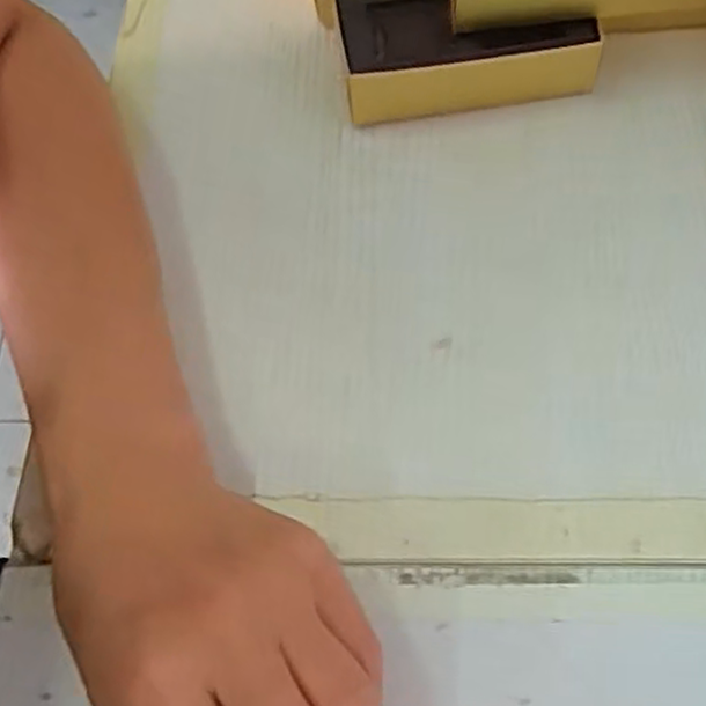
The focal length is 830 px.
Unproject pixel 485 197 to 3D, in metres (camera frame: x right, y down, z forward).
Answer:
(0.059, -0.069, 0.364)

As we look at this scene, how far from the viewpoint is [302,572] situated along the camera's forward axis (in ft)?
0.795

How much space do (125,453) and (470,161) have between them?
20.0cm

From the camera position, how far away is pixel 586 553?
0.950ft

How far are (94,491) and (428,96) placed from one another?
0.739ft

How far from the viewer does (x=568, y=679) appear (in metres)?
0.273

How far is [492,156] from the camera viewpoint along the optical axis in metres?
0.374

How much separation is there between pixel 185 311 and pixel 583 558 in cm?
18.2

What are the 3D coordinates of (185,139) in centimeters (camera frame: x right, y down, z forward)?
(-7.5, -9.7, 38.2)

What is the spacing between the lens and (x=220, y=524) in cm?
25.3

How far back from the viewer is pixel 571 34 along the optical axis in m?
0.355

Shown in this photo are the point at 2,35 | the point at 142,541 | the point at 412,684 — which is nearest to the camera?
the point at 142,541

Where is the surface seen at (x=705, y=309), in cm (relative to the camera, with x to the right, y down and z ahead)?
(14.6, -1.8, 33.7)

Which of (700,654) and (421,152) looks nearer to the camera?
(700,654)

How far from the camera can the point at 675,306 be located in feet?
1.110

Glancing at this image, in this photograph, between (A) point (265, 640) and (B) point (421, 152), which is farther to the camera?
(B) point (421, 152)

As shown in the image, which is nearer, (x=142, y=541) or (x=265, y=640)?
(x=265, y=640)

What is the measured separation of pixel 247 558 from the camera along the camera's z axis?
0.239 metres

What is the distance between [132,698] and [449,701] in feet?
0.354

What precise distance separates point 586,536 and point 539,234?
132 mm

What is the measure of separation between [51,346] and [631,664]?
0.745ft

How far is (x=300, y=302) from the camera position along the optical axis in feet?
1.133

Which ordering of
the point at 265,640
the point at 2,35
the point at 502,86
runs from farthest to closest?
the point at 502,86, the point at 2,35, the point at 265,640
